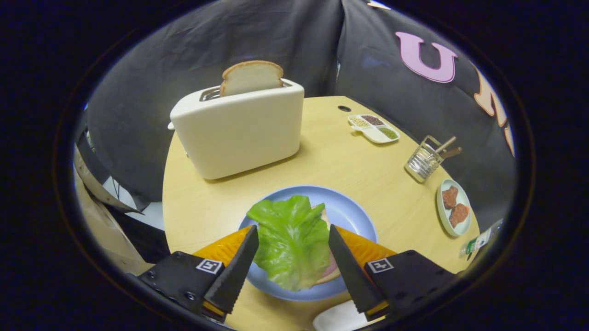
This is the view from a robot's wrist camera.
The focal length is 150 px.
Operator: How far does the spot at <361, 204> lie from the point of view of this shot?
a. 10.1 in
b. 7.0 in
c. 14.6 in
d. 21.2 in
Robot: a. 10.1 in
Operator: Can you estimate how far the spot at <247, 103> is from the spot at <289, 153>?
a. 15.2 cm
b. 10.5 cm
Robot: a. 15.2 cm
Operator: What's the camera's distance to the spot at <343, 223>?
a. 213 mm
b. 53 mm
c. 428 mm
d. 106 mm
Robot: a. 213 mm
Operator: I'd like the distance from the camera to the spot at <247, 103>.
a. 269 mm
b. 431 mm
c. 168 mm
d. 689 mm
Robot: c. 168 mm
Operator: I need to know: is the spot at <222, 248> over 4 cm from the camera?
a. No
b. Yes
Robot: b. Yes
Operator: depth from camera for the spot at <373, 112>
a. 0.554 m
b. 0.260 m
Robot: a. 0.554 m
